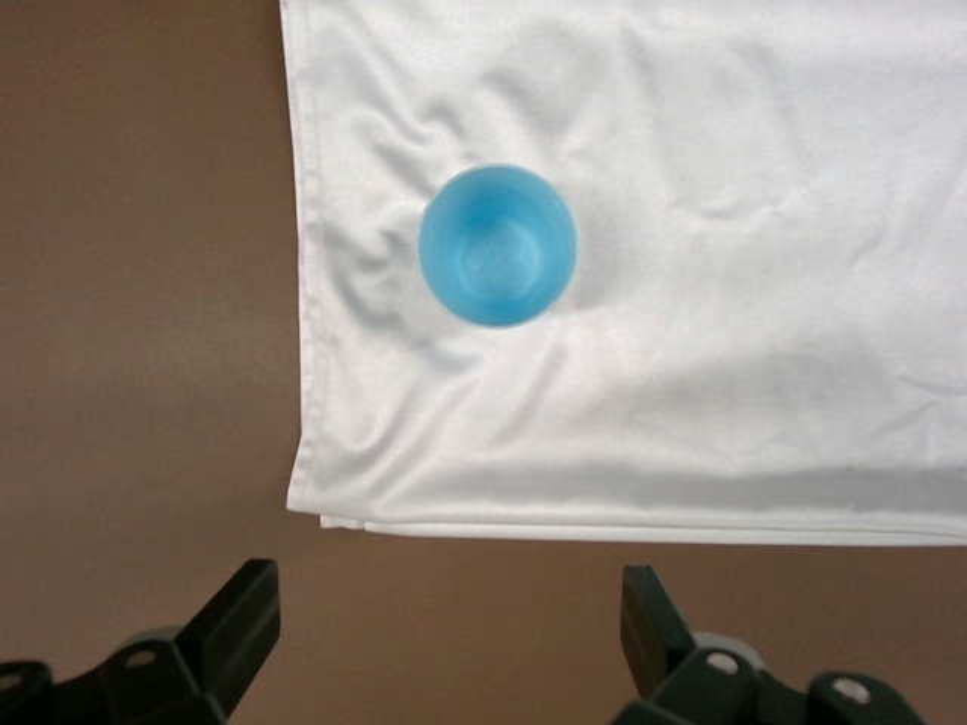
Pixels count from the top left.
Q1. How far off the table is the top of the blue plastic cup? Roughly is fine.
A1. The top of the blue plastic cup is 8 cm above the table.

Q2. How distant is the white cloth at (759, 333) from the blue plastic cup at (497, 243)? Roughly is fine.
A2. The white cloth at (759, 333) lies at a distance from the blue plastic cup at (497, 243) of about 17 cm.

